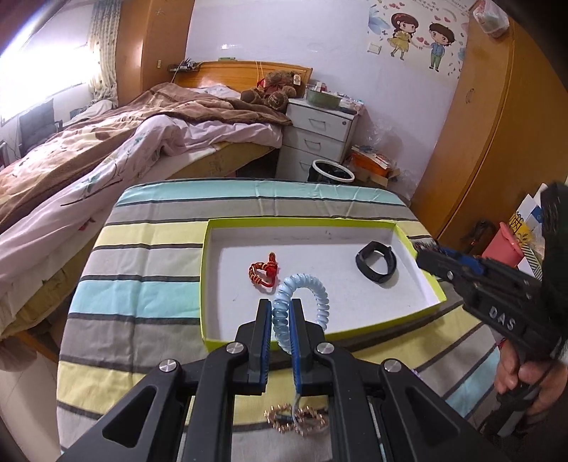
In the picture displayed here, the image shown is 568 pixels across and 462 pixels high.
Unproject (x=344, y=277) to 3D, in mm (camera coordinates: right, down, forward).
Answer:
(77, 35, 257)

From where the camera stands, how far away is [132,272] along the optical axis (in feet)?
0.676

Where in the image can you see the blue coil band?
(302, 284)

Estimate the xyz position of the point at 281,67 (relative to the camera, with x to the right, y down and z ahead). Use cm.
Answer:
(0.0, -139.1, 125.0)

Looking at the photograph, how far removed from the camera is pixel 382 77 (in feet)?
3.533

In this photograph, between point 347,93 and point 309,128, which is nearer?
point 309,128

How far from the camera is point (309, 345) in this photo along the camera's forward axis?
80 millimetres

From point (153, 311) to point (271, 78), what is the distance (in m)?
1.537

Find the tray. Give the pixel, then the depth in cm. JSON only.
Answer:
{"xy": [355, 332], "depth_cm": 18.2}

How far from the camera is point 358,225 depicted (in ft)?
0.991

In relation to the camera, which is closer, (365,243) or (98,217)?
(365,243)

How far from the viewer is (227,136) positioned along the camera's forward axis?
2.777 ft

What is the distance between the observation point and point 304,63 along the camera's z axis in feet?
4.052

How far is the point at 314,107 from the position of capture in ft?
3.409

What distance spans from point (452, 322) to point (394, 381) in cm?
27.7

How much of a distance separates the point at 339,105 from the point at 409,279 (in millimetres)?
1183

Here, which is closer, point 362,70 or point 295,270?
point 295,270

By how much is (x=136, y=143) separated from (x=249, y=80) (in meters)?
1.435

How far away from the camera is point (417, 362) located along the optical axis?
0.611 ft
